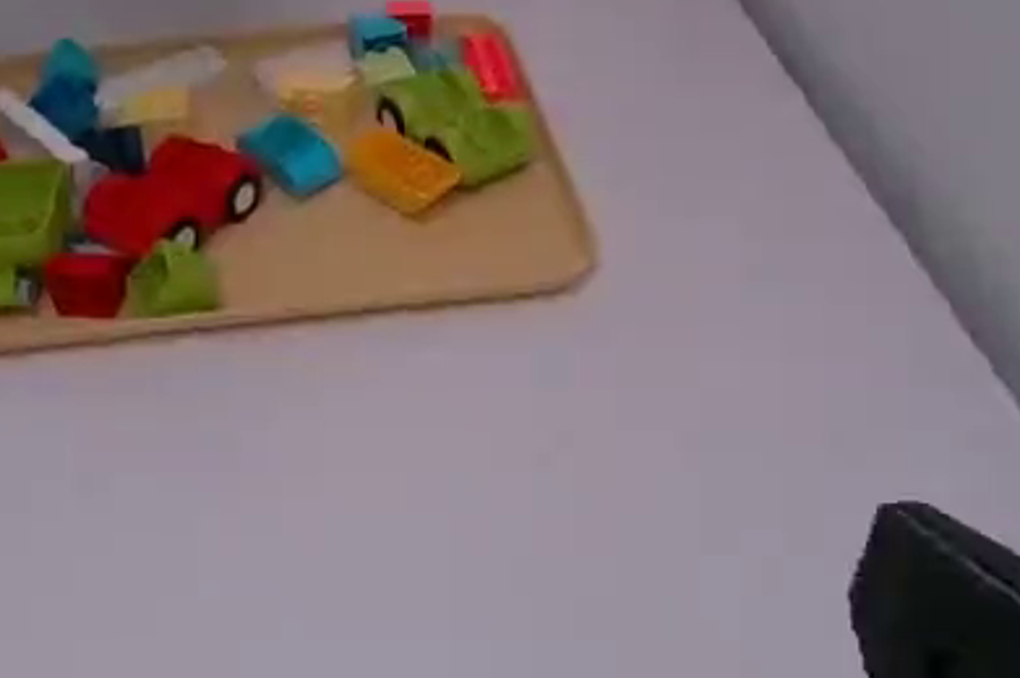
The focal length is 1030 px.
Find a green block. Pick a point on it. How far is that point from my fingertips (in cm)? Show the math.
Where the fingertips would meet: at (376, 567), depth ≈ 9.5 cm
Green block: at (176, 282), depth ≈ 50.3 cm
Ahead = object depth − fingertip depth = 50.3 − 9.5 = 40.8 cm
Right of the fingertips ≈ -9.5 cm
Down from the fingertips ≈ 1.0 cm
Distance = √(ahead² + right² + down²) = √(40.8² + (-9.5)² + 1.0²) = 41.9 cm
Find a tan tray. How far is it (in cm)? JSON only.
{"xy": [332, 251], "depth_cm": 55.2}
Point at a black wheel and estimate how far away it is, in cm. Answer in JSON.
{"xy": [246, 194], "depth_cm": 56.9}
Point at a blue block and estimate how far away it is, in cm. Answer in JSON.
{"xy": [280, 142], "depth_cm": 59.4}
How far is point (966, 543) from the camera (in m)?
0.080
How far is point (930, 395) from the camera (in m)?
0.469
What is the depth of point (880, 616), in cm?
9.1
